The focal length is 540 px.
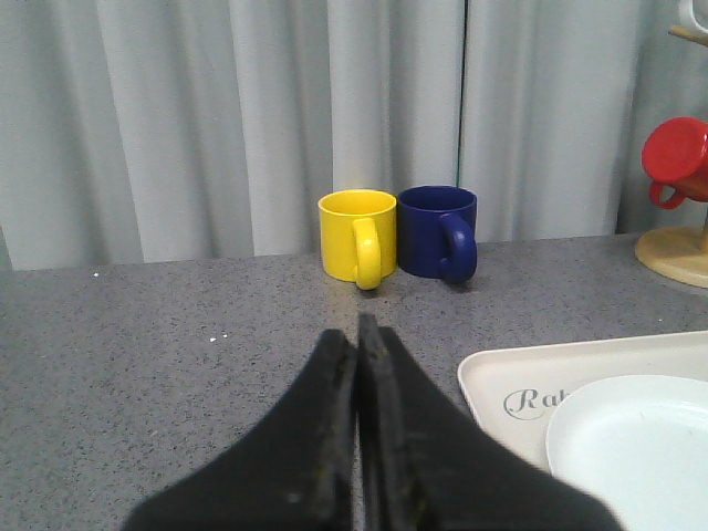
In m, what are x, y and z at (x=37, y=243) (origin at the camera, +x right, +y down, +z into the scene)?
(-0.384, 0.004, 0.661)

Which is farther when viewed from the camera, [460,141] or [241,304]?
[460,141]

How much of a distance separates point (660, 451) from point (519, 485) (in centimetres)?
36.7

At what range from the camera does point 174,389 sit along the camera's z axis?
1.453 ft

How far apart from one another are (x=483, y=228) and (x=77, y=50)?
0.513 meters

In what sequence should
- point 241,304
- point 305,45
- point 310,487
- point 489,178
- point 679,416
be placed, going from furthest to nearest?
point 489,178, point 305,45, point 241,304, point 679,416, point 310,487

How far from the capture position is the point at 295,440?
73 mm

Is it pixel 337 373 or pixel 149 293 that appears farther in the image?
pixel 149 293

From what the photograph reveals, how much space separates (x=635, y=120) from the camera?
2.114ft

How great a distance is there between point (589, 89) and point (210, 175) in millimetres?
452

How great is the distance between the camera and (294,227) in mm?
675

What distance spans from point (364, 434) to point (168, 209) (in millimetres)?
599

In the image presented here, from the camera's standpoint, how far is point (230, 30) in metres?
0.599

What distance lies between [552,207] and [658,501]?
41.3cm

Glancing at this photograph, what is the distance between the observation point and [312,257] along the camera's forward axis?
66.5cm

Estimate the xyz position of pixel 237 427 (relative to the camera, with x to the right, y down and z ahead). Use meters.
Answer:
(-0.086, 0.137, 0.399)

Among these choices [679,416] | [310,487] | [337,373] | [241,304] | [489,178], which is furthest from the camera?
[489,178]

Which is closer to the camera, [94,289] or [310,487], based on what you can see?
[310,487]

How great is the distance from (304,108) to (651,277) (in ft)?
1.393

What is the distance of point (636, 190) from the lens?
2.260 feet

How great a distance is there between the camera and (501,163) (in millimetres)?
656

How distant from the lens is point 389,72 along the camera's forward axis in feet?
2.032

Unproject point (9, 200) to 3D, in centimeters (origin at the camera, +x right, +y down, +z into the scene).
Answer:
(-40.1, -4.7, 63.5)
